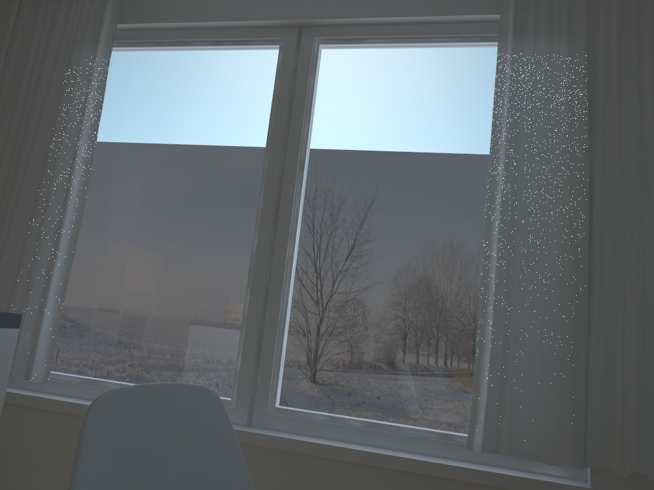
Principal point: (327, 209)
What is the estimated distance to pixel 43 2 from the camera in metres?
3.10

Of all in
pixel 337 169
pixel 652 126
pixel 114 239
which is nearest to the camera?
pixel 652 126

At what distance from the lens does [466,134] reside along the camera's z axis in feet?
8.40

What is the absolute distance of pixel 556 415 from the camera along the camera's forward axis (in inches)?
80.0

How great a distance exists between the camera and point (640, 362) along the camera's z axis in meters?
2.04

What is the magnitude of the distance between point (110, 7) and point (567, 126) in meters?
2.36

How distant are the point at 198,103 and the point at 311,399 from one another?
157 centimetres

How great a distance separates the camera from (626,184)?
220 centimetres

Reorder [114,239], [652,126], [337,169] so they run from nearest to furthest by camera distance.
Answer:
[652,126] < [337,169] < [114,239]

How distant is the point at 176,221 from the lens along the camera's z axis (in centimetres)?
280

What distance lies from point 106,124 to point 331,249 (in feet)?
4.69

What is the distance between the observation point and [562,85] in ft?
7.68

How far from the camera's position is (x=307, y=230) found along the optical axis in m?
2.63

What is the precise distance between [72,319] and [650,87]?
9.26 ft

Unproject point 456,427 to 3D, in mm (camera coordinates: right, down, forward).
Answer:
(527, 891, 2303)

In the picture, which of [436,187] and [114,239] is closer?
[436,187]

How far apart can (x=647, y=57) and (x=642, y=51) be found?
0.03m

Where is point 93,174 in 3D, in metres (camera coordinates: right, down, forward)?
(-1.23, -0.18, 2.97)

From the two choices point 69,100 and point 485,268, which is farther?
point 69,100

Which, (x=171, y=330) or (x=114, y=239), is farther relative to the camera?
(x=114, y=239)

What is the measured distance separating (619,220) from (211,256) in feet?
5.82

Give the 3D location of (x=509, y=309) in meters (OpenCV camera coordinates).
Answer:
(0.72, 0.40, 2.22)

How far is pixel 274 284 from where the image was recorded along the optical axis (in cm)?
258
